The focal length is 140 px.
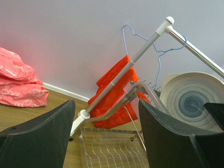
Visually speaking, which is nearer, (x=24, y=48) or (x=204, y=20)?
(x=24, y=48)

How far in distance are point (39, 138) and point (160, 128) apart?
0.070m

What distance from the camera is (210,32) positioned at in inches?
28.27

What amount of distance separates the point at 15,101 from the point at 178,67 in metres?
0.841

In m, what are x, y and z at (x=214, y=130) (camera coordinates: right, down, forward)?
(0.246, 0.112, 0.329)

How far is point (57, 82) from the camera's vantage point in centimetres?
74.3

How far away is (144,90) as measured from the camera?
0.360 metres

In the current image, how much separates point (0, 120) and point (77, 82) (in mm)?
376

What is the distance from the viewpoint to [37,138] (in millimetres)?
76

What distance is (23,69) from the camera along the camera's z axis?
541mm

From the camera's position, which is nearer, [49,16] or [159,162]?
[159,162]

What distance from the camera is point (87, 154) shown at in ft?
1.894

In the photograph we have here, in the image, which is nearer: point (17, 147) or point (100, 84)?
point (17, 147)

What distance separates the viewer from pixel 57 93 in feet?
2.384

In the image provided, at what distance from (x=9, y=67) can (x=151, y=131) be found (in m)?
0.565

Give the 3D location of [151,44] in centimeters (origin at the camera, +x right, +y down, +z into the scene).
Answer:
(14.0, -14.1, 49.9)

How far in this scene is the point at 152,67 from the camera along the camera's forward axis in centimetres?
79.8
